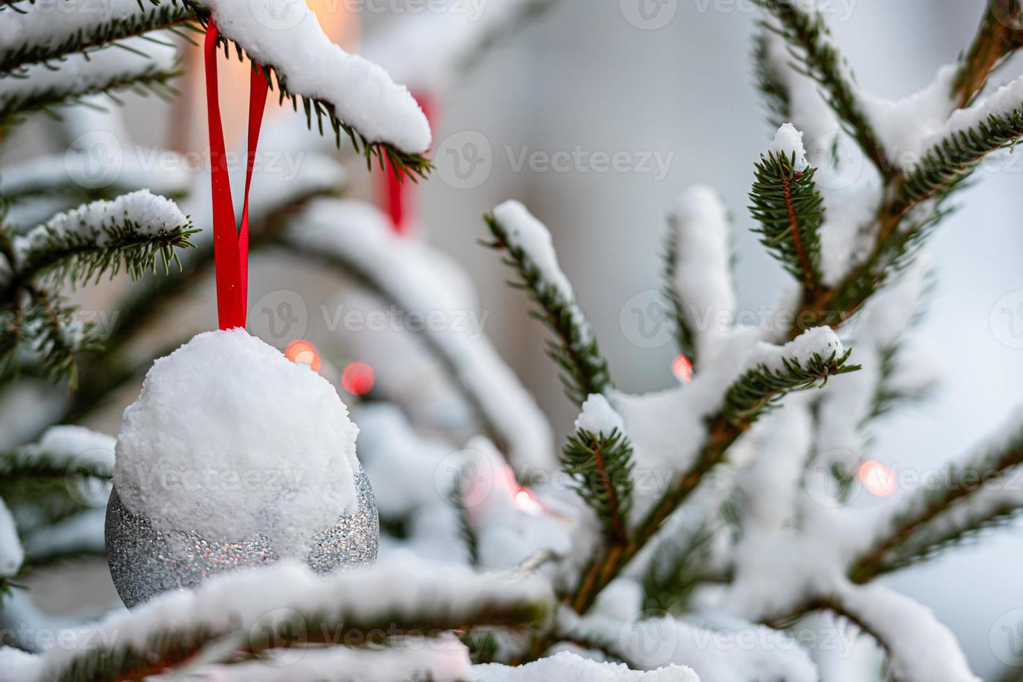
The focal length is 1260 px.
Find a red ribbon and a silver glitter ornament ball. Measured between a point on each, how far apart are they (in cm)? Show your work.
Red ribbon: at (222, 188), depth: about 33.3 cm
Silver glitter ornament ball: at (225, 552), depth: about 31.9 cm
Offset across the image: about 9.4 cm
Depth offset = 33.3 - 31.9 = 1.4 cm
Total distance = sqrt(offset across the image^2 + depth offset^2) = sqrt(9.4^2 + 1.4^2) = 9.5 cm
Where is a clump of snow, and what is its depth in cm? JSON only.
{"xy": [236, 444], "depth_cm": 31.5}
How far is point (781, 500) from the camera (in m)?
0.49
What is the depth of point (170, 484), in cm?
31.6
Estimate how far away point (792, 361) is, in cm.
35.0
